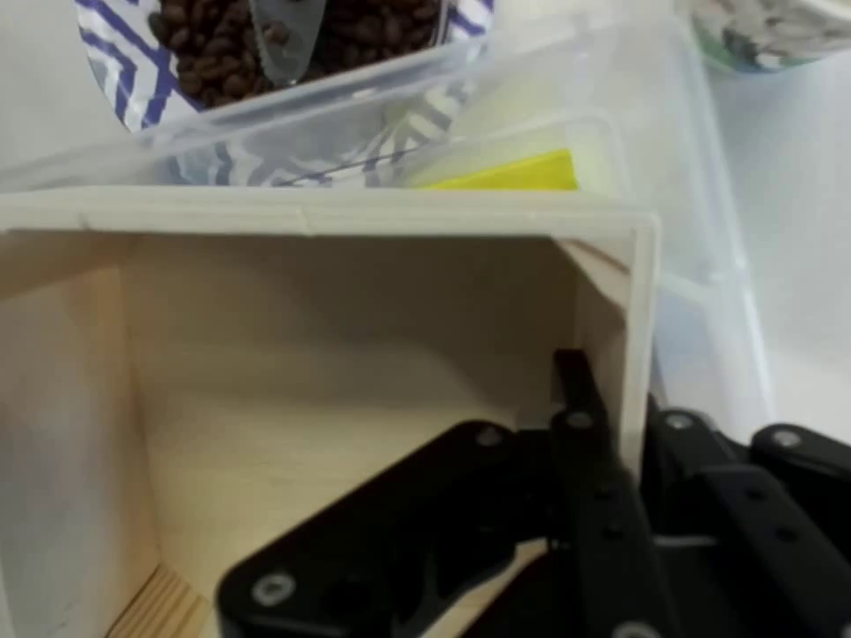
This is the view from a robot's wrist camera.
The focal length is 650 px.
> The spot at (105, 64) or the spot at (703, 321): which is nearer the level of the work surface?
The spot at (703, 321)
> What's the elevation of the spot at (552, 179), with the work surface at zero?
3.7 centimetres
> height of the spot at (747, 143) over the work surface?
0.0 centimetres
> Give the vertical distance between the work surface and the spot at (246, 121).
1.9 centimetres
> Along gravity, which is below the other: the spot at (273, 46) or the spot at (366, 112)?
The spot at (366, 112)
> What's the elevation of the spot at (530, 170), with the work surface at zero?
3.7 centimetres
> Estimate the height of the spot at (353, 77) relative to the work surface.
2.2 centimetres
